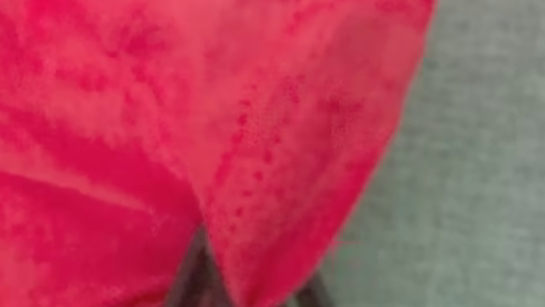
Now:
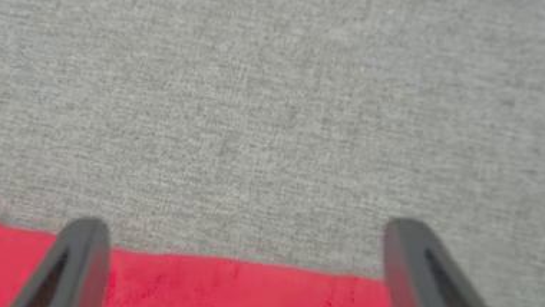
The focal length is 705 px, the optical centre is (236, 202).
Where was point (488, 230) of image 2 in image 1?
out of view
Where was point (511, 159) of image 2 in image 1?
out of view
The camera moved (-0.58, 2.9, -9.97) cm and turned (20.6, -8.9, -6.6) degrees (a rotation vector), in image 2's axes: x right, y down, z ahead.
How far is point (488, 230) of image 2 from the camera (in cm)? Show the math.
Same point in image 1: out of view, so can't triangulate
Depth by eye ~ 18.8 cm
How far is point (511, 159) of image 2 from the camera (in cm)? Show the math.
Same point in image 1: out of view, so can't triangulate
Depth by eye ~ 19.4 cm
